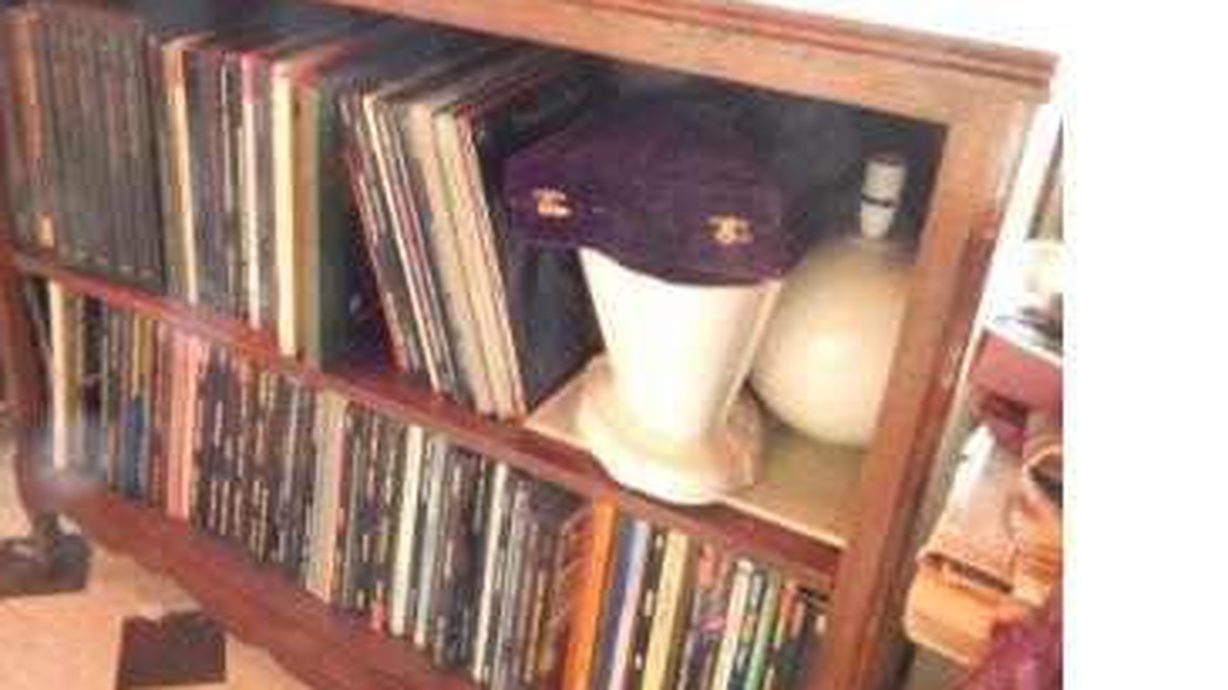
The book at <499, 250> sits 1.30 m from the camera.
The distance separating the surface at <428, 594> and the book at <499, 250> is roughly 0.40 m.
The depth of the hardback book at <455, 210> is 1.30 m.
